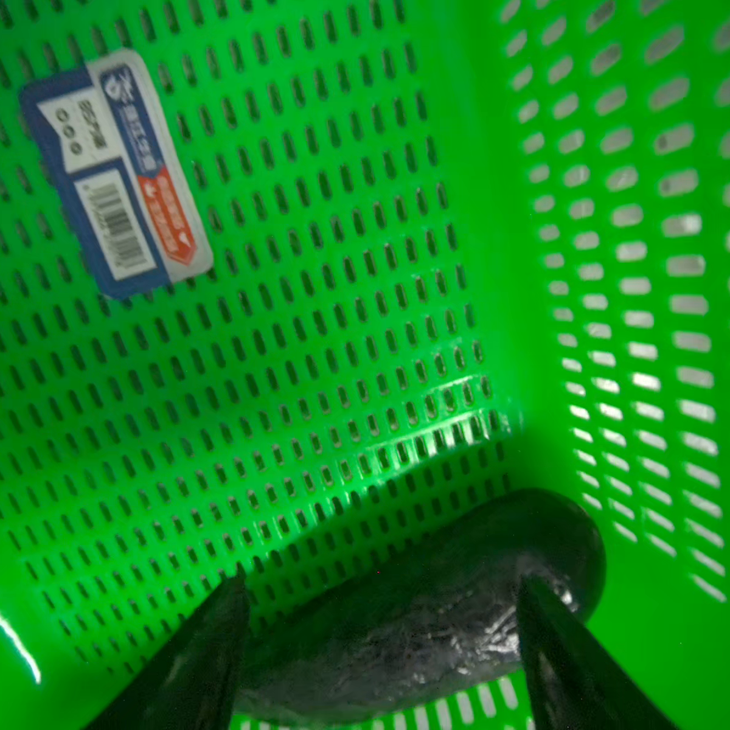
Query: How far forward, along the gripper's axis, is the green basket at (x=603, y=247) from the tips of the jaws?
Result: Roughly 0.047 m.
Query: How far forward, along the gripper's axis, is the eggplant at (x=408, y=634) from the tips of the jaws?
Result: Roughly 0.016 m.
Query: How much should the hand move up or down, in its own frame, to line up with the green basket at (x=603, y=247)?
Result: Up: 0.066 m.
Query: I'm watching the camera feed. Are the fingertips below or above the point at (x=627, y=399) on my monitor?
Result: Below.
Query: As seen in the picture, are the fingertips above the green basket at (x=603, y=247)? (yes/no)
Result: No.
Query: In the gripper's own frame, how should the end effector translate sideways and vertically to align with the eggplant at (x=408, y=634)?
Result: Right: 0.005 m / down: 0.039 m.
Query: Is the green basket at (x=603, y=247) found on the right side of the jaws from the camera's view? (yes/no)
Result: Yes
